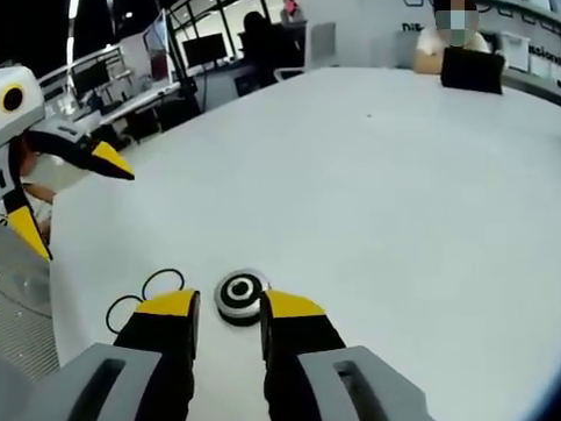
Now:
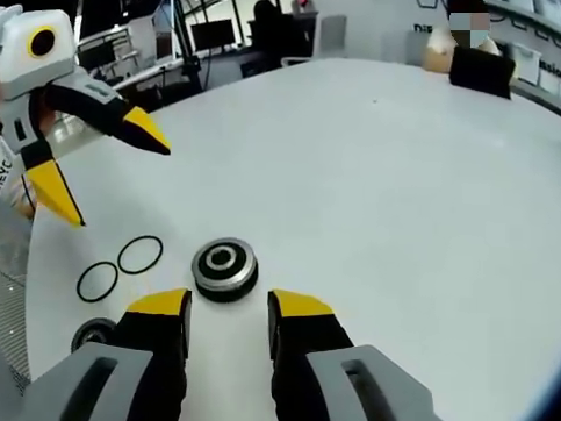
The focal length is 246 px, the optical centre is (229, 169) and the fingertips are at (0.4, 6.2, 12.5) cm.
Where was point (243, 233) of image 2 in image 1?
[251, 259]
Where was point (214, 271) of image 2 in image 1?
[234, 301]
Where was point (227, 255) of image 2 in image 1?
[245, 286]
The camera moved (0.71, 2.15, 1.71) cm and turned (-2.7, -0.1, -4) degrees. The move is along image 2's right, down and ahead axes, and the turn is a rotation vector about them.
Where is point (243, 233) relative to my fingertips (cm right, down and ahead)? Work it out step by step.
Same point in image 1: (251, 259)
Lens distortion: too large to triangulate
Depth by eye ≈ 19.4 cm
Right of the camera = (x − centre x) × depth / focal length = (243 − 229) × 19.4 / 246 = 1.1 cm
Down from the camera = (y − centre y) × depth / focal length = (233 − 169) × 19.4 / 246 = 5.0 cm
From the fingertips = (right, down, depth) − fingertips = (1.1, 5.0, 19.4) − (0.4, 6.2, 12.5) = (0.7, -1.2, 6.9) cm
Between the fingers? no
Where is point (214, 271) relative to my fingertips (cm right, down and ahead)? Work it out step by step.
Same point in image 1: (234, 301)
Lens distortion: too large to triangulate
Depth by eye ≈ 14.2 cm
Right of the camera ≈ -0.9 cm
Down from the camera ≈ 6.2 cm
From the fingertips = (right, down, depth) − fingertips = (-0.9, 6.2, 14.2) − (0.4, 6.2, 12.5) = (-1.3, 0.0, 1.7) cm
Between the fingers? no
